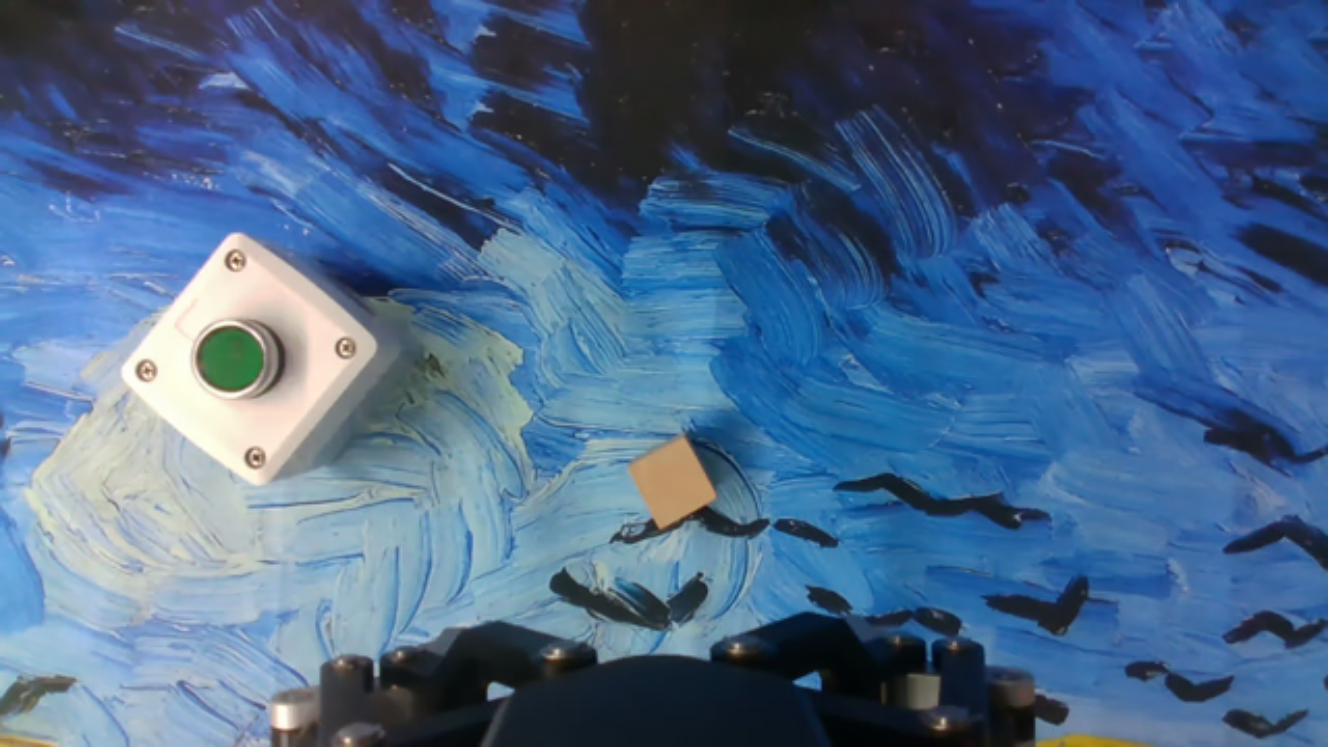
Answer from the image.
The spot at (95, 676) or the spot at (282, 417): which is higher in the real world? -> The spot at (282, 417).
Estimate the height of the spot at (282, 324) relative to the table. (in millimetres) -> ~72 mm.
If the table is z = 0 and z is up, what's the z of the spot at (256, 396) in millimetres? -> ~73 mm.
